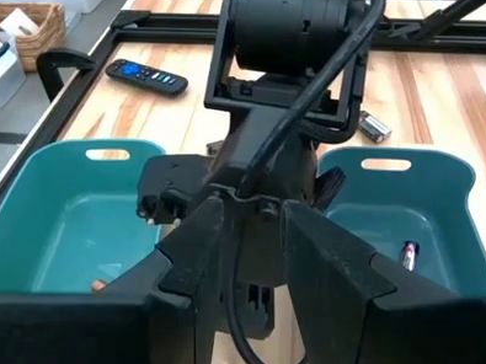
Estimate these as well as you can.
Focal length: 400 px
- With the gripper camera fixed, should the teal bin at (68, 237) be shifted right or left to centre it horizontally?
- right
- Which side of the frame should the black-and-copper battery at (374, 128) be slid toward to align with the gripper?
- left
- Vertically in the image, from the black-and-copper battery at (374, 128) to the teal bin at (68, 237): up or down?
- down
